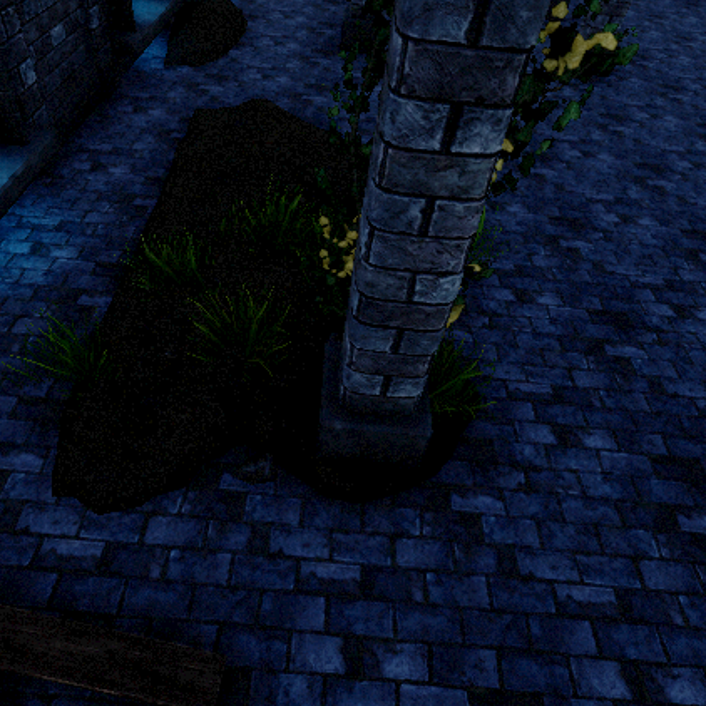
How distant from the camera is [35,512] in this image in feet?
10.6

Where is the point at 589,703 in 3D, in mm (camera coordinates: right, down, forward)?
(1202, 1776, 3013)

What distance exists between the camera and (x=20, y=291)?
436 cm

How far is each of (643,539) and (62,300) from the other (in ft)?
15.2

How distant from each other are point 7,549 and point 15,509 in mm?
240

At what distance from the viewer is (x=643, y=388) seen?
448 centimetres

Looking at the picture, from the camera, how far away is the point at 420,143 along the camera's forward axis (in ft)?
6.59

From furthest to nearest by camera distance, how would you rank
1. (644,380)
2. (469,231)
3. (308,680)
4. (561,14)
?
(644,380) > (308,680) > (469,231) > (561,14)

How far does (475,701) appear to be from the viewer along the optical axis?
2.95 meters

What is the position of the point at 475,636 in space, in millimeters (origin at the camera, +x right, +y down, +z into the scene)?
(659, 1529, 3139)

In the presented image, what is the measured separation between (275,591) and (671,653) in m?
2.21

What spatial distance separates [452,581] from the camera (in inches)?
130

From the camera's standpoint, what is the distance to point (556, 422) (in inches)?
164

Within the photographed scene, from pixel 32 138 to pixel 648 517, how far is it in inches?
237

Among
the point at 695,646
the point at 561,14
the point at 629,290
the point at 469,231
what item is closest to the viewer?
the point at 561,14

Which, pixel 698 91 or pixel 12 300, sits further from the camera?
pixel 698 91

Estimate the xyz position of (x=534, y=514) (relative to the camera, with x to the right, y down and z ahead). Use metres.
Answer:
(1.16, 1.02, 3.65)

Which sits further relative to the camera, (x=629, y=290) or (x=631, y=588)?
(x=629, y=290)

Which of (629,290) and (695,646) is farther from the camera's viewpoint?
(629,290)

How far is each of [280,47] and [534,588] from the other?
874 centimetres

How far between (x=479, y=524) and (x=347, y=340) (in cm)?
152

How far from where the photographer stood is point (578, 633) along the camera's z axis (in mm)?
3225

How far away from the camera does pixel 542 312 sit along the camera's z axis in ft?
16.2
